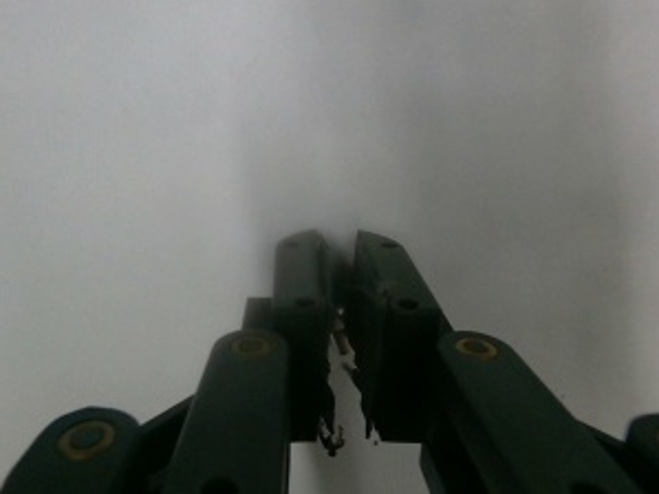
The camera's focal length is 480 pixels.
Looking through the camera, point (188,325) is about 0.111 meters away.
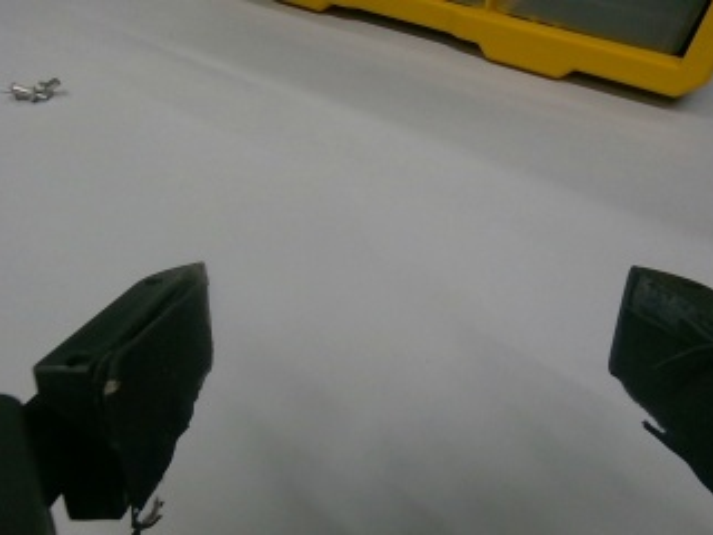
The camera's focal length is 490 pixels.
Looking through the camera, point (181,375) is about 0.080 meters away.
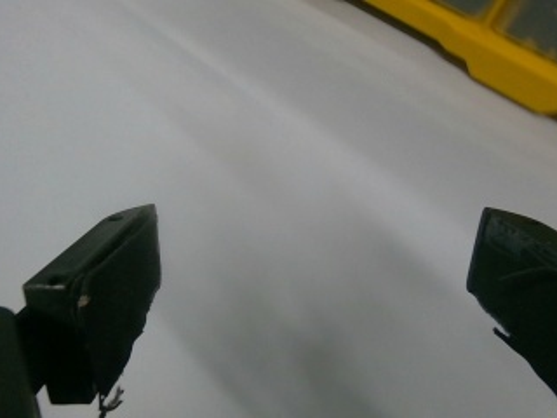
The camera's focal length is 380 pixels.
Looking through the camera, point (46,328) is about 0.064 meters away.
